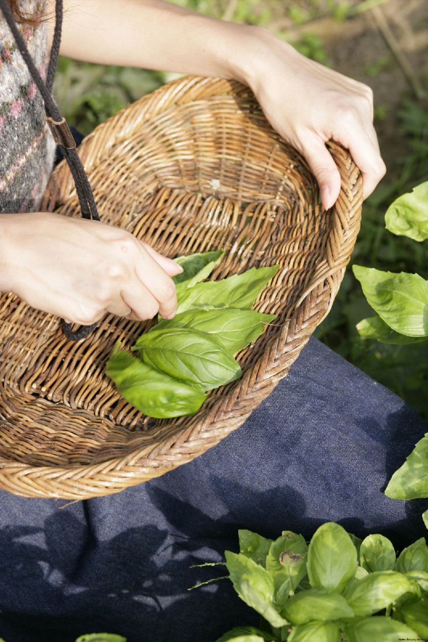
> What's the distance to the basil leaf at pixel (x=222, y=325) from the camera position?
~70.5 cm.
